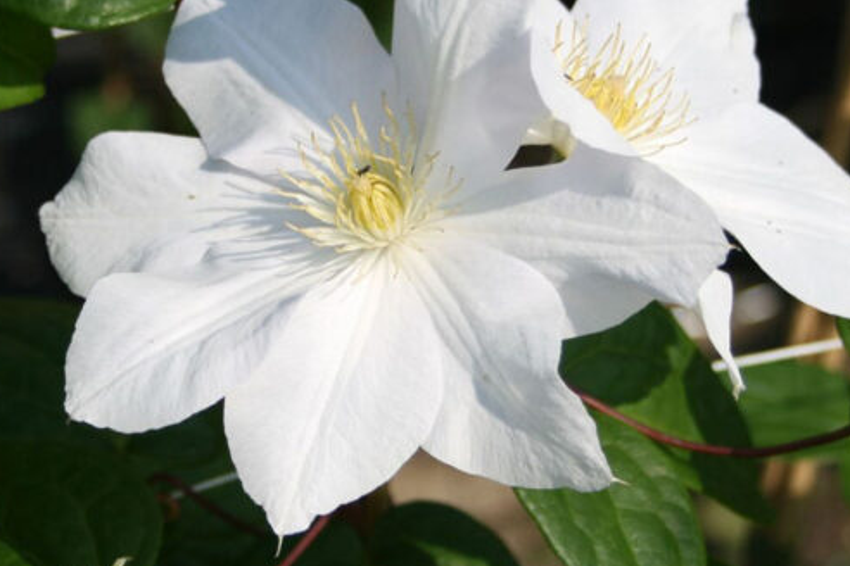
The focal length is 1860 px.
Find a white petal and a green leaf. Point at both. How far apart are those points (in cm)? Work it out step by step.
White petal: pixel (804, 214), depth: about 37.9 cm
Green leaf: pixel (669, 399), depth: about 41.1 cm
Offset across the image: about 4.7 cm
Depth offset = 41.1 - 37.9 = 3.2 cm
Total distance = sqrt(offset across the image^2 + depth offset^2) = sqrt(4.7^2 + 3.2^2) = 5.7 cm
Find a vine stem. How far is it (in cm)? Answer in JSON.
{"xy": [716, 447], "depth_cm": 40.4}
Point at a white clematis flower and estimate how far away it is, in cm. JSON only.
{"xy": [363, 242], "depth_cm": 37.7}
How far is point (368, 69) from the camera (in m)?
0.385
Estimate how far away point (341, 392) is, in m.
0.352
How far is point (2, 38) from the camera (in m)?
0.414
